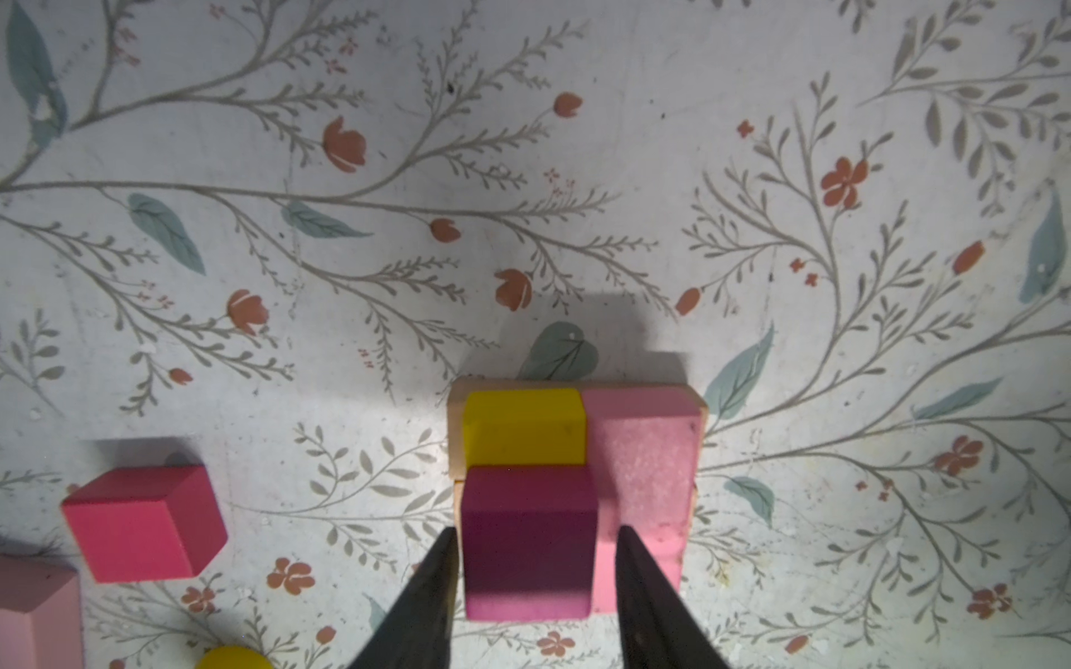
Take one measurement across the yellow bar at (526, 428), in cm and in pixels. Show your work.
Real size ~ 3.0 cm
Endpoints: (462, 431), (586, 426)
Apparent size = sqrt((586 - 462)**2 + (431 - 426)**2) = 124 px
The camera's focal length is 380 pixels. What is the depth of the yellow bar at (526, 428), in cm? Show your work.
Distance = focal length * real size / apparent size = 380 * 3.0 / 124 = 9.2 cm
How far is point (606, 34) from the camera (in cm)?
9.3
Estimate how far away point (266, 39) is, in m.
0.09
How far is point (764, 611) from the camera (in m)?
0.15
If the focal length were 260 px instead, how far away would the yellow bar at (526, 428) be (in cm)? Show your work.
Distance = focal length * real size / apparent size = 260 * 3.0 / 124 = 6.3 cm
